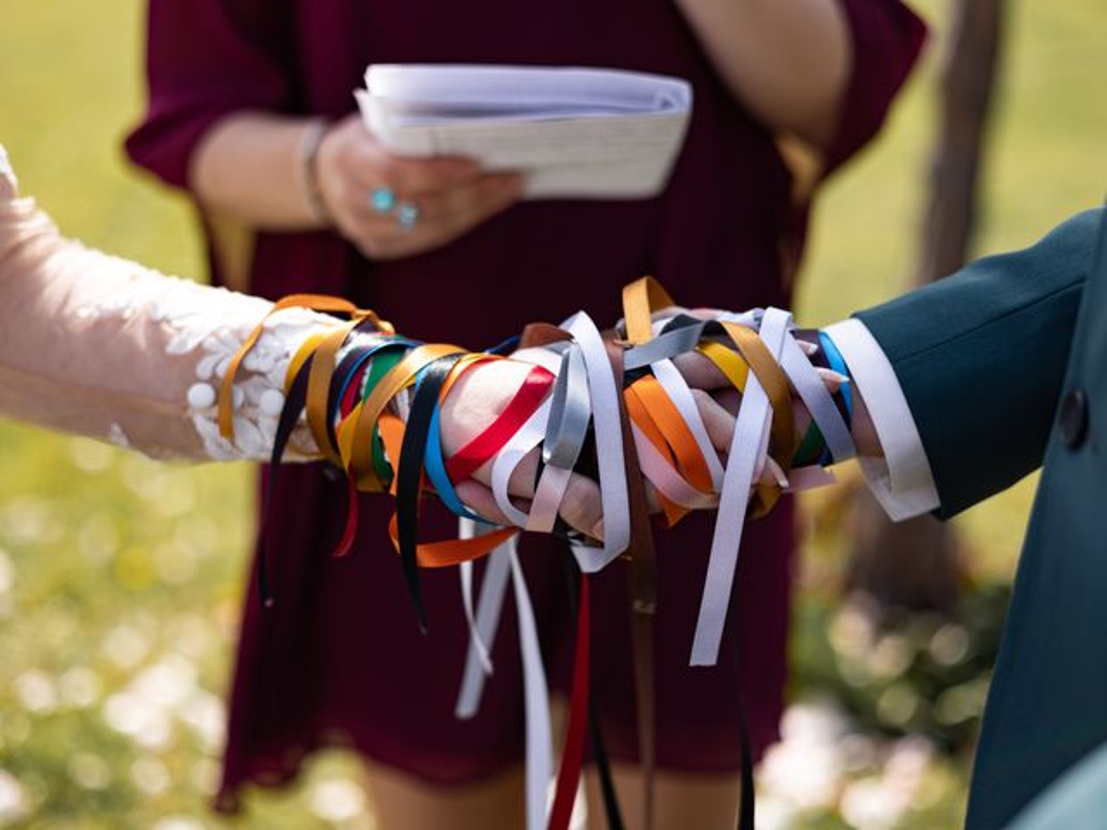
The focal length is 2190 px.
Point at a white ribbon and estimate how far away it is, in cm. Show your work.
Position in the image: (735, 498)
Edges: (701, 664), (777, 308)
Size in the image = √((777 - 701)² + (664 - 308)²) = 364 px
Physical size ≈ 16.2 cm
Depth = focal length · physical size / size in the image = 2190 · 16.2 / 364 = 97.5 cm
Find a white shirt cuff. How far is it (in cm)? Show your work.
Position in the image: (889, 426)
Edges: (851, 319), (915, 514)
Size in the image = √((915 - 851)² + (514 - 319)²) = 205 px
Physical size ≈ 9.4 cm
Depth = focal length · physical size / size in the image = 2190 · 9.4 / 205 = 100.4 cm
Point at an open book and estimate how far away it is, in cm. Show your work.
Position in the image: (537, 123)
Edges: (360, 102), (682, 140)
Size in the image = √((682 - 360)² + (140 - 102)²) = 324 px
Physical size ≈ 17.3 cm
Depth = focal length · physical size / size in the image = 2190 · 17.3 / 324 = 116.9 cm
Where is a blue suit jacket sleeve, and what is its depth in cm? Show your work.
Position in the image: (988, 358)
Edges: (940, 514), (1081, 213)
Size in the image = √((1081 - 940)² + (514 - 213)²) = 332 px
Physical size ≈ 15.1 cm
Depth = focal length · physical size / size in the image = 2190 · 15.1 / 332 = 99.6 cm
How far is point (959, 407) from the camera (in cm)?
99.5
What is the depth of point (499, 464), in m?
0.977
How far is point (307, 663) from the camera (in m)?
1.405
